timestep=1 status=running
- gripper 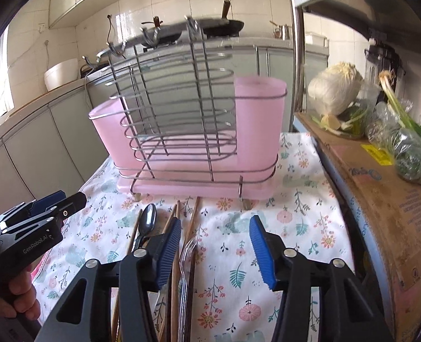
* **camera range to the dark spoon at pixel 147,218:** 9.0 inches.
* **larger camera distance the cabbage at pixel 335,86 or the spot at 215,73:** The spot at 215,73.
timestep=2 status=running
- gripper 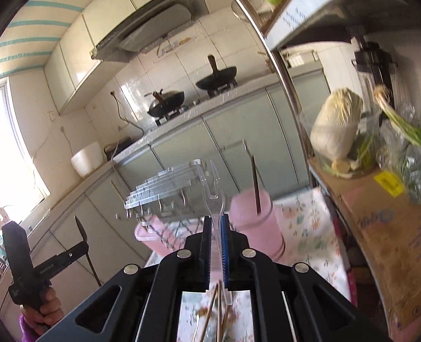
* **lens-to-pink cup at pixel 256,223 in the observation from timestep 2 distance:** 7.9 inches.
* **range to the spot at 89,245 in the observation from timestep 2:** 29.5 inches.
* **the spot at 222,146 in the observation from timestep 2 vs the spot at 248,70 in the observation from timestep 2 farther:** The spot at 248,70 in the observation from timestep 2.
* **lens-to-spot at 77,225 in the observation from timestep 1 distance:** 9.5 inches.
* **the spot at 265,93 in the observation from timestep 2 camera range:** 32.7 inches.
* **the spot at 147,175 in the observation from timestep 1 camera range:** 10.7 inches.
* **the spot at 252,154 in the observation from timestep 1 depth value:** 7.9 inches.
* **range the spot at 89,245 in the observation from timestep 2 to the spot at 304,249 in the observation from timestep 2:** 41.3 inches.
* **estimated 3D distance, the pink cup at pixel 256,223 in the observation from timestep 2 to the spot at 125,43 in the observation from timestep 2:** 58.1 inches.
